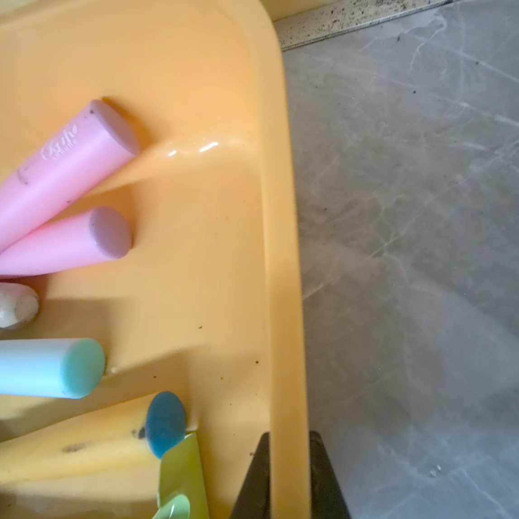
### you're the gripper. is the smooth cylindrical handle at pixel (122, 435) less than 30mm from your fingertips?
No.

### L/R offset to the pink handle at pixel (95, 144) from the tips (mm)? Use a full sentence.
Lining my fingers up with the pink handle at pixel (95, 144) takes a sideways move of 76mm to the left.

### how far forward must the claw go to be level with the pink handle at pixel (95, 144)
Answer in mm. Use a full sentence.
Along the tool axis, the pink handle at pixel (95, 144) sits beyond the tool tip by 67mm.

### Determine the vertical component, in the gripper camera image, of the pink handle at pixel (95, 144)'s offset from the gripper's pointing line. Answer in mm. Use a full sentence.
To bring the jaws onto the pink handle at pixel (95, 144) vertically in the wrist view, the gripper should travel 77mm up.

